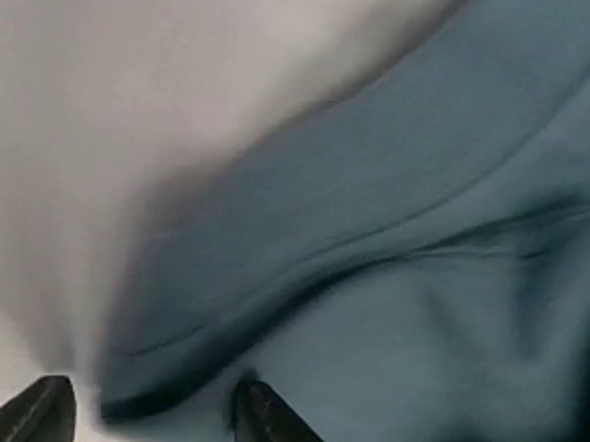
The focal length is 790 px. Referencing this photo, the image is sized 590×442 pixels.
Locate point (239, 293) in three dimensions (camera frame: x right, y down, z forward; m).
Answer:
(-0.010, 0.013, 0.145)

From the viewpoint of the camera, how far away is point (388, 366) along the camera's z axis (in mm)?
159

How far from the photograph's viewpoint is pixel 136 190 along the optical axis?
0.134 metres

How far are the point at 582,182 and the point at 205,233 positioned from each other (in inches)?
2.71

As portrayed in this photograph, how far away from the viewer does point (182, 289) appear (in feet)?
0.467

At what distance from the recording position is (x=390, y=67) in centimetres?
13.6

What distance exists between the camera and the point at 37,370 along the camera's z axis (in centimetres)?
14.6

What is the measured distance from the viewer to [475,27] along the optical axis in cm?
13.5

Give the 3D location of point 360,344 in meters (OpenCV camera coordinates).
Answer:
(0.012, 0.024, 0.155)

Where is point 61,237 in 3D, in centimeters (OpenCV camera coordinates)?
(-4.1, 0.3, 13.5)

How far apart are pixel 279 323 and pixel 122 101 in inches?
2.01

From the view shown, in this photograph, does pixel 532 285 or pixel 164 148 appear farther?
pixel 532 285

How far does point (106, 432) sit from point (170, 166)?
60 millimetres

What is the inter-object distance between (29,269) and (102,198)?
0.019 metres

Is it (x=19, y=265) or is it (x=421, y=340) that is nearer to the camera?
(x=19, y=265)

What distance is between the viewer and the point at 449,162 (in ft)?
0.466

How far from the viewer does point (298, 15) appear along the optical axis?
0.129 m

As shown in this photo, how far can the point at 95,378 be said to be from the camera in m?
0.148

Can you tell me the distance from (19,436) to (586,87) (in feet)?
0.352
